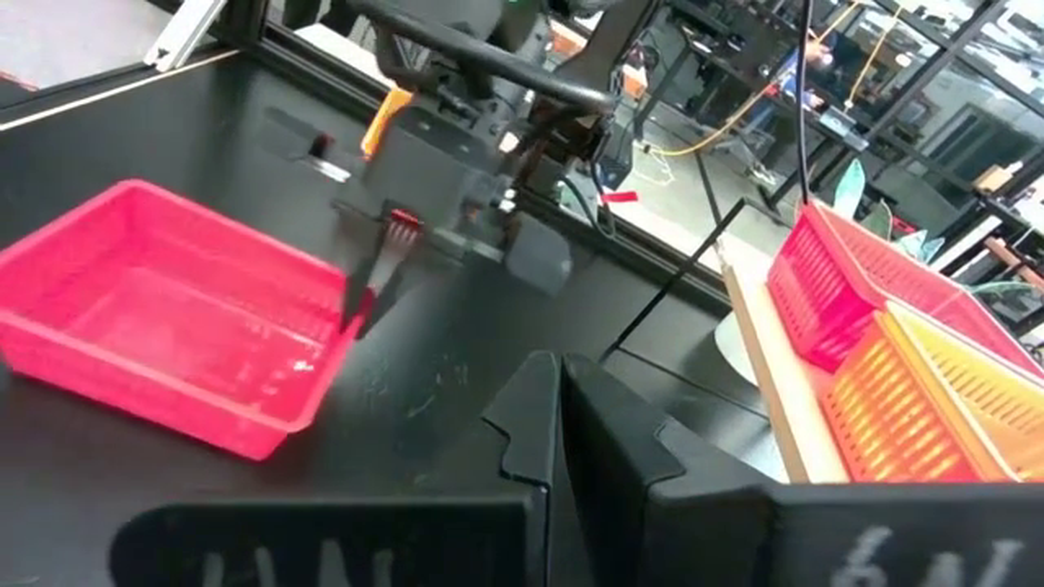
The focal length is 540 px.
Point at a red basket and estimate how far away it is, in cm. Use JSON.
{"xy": [172, 315], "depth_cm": 31.3}
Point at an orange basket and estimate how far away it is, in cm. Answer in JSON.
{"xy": [933, 406], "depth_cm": 22.2}
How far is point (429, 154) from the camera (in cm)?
23.3
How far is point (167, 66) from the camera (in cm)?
48.1
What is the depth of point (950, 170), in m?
3.52
